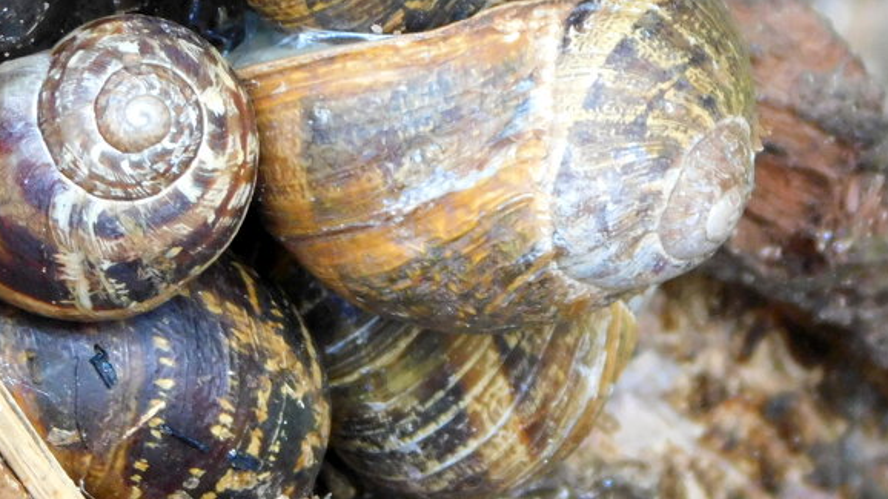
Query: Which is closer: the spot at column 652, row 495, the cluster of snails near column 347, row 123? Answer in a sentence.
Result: The cluster of snails near column 347, row 123 is closer.
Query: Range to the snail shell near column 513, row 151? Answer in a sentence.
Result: I'd say 0.149 metres.
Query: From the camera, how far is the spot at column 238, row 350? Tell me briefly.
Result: About 0.151 metres from the camera.
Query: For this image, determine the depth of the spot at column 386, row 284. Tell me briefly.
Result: Roughly 0.152 metres from the viewpoint.
